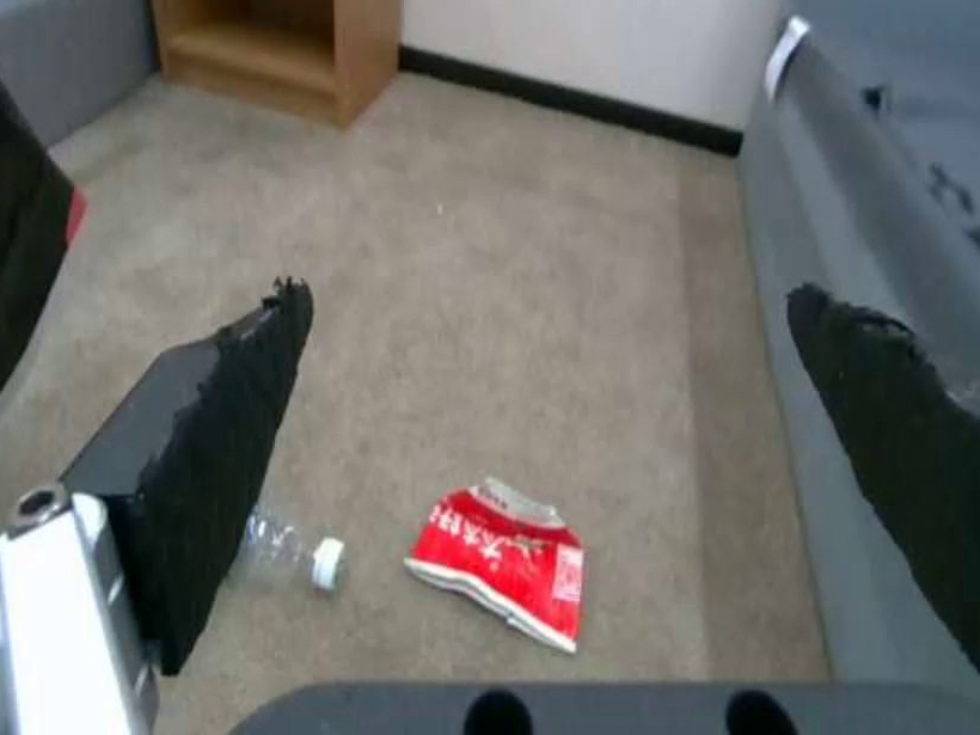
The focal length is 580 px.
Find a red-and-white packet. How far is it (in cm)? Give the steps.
Position in the image: (498, 547)
Edge pixels: (431, 513), (581, 592)
Size in pixels = √((581 - 431)² + (592 - 513)²) = 170 px
True size ≈ 15.6 cm
Depth = focal length × true size / size in pixels = 580 × 15.6 / 170 = 53.2 cm
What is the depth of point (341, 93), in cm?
113.9
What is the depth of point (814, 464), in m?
0.619
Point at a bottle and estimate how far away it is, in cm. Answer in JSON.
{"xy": [275, 551], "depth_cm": 53.2}
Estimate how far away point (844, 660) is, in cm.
50.6
